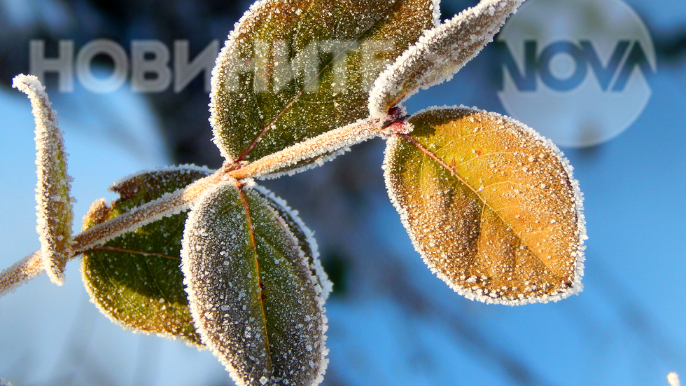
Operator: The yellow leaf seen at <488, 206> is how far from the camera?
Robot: 8.2 cm
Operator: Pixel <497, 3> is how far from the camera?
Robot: 7.1 cm
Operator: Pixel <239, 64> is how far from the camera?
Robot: 9.0 cm
